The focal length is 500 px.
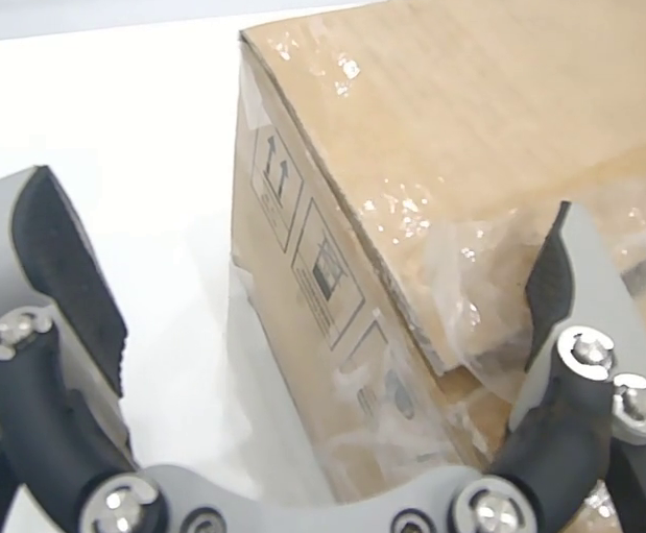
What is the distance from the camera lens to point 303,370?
8.56 inches

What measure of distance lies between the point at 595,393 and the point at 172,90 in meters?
0.328

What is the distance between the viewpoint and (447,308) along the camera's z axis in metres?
0.118

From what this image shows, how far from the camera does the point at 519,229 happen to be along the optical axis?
0.128 meters

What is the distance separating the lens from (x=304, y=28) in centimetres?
15.2

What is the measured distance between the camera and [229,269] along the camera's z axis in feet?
0.947

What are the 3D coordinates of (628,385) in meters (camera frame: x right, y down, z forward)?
(0.050, 0.019, 0.086)

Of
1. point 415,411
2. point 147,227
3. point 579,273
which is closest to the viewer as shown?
point 579,273

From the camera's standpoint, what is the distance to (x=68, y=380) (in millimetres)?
84

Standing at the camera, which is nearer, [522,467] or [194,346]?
[522,467]

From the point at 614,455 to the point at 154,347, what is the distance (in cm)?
22.4

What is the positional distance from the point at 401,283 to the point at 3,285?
8.3cm

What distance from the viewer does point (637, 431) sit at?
3.22 inches

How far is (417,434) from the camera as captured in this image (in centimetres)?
13.7

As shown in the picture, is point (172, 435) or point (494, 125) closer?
point (494, 125)

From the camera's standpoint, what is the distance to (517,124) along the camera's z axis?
145 mm

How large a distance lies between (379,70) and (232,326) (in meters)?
0.170

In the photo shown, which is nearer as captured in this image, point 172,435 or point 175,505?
point 175,505

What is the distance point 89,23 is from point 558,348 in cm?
141.8

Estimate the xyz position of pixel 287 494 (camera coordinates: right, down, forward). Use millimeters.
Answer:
(-17, 105, 248)

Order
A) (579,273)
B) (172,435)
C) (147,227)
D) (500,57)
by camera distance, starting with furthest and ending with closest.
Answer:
(147,227), (172,435), (500,57), (579,273)

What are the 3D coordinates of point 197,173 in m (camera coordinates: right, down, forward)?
(-0.079, -0.059, 0.311)

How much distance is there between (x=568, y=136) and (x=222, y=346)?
0.195 meters
